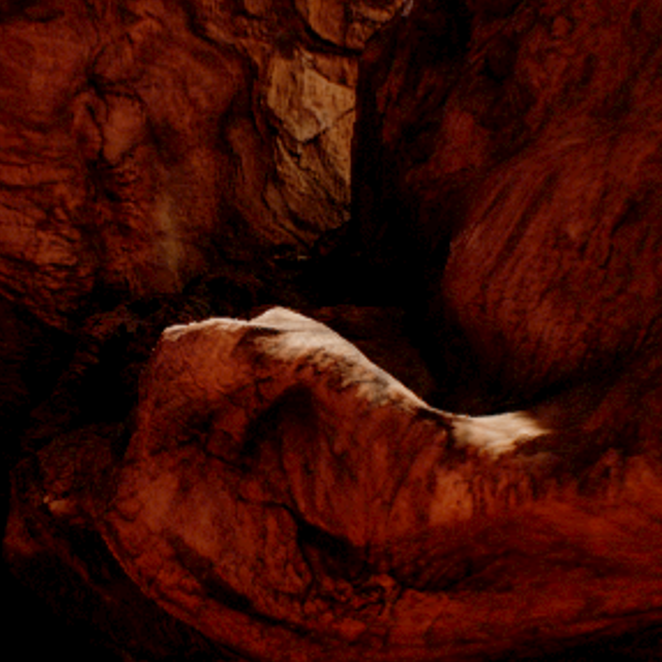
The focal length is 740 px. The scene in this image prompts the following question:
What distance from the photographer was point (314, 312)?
11.0 metres

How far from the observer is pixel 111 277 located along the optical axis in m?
13.2

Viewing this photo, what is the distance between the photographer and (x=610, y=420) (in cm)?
485

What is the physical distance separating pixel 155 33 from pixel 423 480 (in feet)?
35.0

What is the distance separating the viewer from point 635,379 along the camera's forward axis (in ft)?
16.1

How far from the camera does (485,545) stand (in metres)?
5.58

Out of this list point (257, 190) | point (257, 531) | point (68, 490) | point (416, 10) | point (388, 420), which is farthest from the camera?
point (257, 190)

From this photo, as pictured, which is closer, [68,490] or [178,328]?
[178,328]

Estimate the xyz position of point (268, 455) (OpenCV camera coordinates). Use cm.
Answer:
(-55, 105, 611)

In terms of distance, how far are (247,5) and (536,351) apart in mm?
10380

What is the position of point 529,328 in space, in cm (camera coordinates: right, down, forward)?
(143, 0, 589)

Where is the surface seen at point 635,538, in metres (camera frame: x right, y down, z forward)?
(1.88, 1.34, 5.04)

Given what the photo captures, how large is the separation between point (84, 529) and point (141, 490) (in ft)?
6.43

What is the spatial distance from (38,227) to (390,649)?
9.44 metres

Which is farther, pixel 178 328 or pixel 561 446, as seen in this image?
pixel 178 328

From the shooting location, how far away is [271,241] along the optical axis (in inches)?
588

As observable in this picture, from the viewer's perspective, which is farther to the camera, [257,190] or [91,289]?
[257,190]

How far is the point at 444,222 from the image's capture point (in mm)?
7711

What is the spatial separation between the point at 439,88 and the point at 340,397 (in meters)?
5.19

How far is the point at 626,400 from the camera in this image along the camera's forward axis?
4.87 meters

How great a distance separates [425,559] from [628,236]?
106 inches

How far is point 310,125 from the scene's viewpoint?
1513cm

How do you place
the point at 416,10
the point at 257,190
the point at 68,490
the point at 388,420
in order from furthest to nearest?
the point at 257,190 > the point at 416,10 > the point at 68,490 > the point at 388,420
